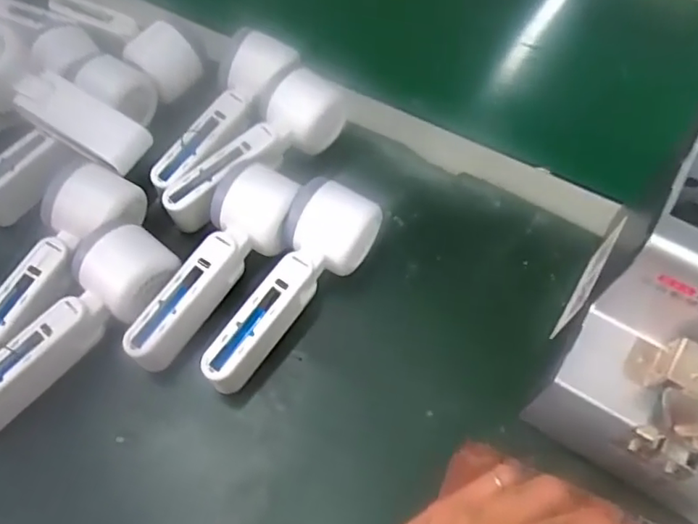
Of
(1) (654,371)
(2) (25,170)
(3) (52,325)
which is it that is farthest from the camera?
(2) (25,170)

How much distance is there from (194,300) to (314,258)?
86mm

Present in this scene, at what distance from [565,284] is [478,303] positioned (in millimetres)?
66

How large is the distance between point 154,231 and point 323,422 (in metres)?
0.190

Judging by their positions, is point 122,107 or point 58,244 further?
point 122,107

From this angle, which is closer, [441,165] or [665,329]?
[665,329]

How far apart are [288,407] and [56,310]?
0.162 metres

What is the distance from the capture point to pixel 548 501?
0.942 ft

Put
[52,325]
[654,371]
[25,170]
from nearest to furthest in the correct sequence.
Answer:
[654,371]
[52,325]
[25,170]

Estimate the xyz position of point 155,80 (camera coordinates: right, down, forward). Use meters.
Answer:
(-0.160, -0.149, 0.467)

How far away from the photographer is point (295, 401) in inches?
15.12

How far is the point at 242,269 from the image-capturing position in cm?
41.8

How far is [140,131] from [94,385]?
0.188m

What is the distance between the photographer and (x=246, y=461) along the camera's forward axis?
0.366m

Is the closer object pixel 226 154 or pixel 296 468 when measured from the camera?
pixel 296 468

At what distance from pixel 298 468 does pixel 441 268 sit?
0.177 m

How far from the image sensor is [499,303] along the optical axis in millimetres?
427

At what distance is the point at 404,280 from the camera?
436 millimetres

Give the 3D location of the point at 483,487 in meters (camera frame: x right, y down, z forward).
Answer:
(0.069, 0.116, 0.301)

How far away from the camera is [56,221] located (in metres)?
0.394

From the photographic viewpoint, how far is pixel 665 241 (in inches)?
11.24

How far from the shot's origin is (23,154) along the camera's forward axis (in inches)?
16.63

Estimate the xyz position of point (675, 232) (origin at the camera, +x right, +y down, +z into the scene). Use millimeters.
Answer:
(158, -14, 288)
